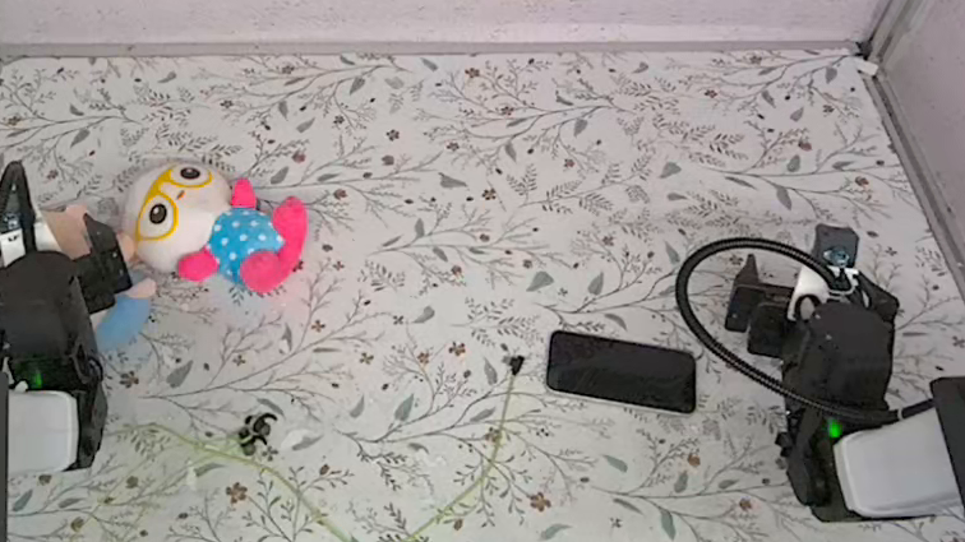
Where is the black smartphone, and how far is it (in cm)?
(571, 356), 96.6 cm
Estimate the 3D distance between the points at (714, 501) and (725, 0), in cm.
64.4
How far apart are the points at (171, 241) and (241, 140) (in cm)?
19.9
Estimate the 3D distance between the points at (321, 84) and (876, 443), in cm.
74.5
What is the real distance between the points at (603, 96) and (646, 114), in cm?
5.8
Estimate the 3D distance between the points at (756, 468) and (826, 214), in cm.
33.0
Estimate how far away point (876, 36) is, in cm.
125.7
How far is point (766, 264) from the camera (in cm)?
103.9
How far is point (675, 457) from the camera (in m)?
0.90
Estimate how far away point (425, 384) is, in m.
0.95
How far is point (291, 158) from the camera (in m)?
1.13
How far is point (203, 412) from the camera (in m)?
0.93
